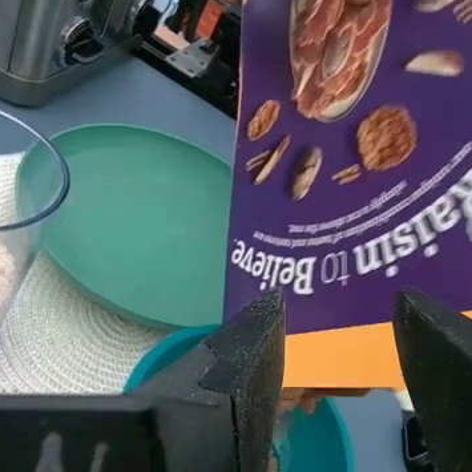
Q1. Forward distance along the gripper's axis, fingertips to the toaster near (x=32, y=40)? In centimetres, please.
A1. 34.4 cm

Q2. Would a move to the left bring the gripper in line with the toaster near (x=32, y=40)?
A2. yes

